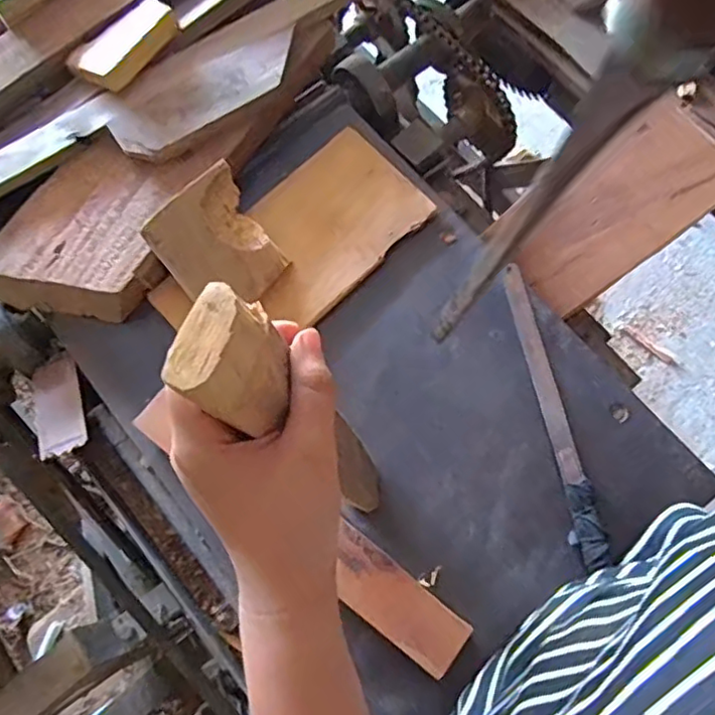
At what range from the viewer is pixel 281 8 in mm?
628

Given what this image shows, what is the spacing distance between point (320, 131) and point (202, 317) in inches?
20.57

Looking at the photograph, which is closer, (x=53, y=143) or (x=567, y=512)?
(x=567, y=512)

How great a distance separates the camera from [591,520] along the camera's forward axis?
55.8 centimetres

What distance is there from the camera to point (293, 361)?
28.4 centimetres

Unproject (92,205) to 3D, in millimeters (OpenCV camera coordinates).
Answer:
(-265, -151, 623)

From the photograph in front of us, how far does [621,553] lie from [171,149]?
0.566 m

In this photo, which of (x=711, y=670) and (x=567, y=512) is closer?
(x=711, y=670)

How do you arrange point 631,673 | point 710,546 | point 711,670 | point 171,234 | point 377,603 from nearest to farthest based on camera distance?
1. point 711,670
2. point 631,673
3. point 710,546
4. point 377,603
5. point 171,234

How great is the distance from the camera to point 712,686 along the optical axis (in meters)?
0.200

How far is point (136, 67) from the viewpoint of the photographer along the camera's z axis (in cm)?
63.0

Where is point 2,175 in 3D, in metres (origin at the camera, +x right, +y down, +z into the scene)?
(-0.364, -0.186, 0.639)

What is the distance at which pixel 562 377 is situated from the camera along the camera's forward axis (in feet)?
1.979

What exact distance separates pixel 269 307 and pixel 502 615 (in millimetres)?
358

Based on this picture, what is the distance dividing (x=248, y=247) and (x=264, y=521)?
389 mm

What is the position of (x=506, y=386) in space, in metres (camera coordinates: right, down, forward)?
(0.144, 0.028, 0.604)

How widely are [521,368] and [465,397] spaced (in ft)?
0.206

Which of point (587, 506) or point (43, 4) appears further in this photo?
point (43, 4)

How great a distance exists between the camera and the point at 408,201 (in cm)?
64.7

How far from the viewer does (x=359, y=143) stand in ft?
2.221

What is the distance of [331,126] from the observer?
2.285ft

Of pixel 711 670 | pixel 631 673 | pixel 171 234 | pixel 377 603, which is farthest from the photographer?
pixel 171 234

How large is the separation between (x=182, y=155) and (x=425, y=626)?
0.508m
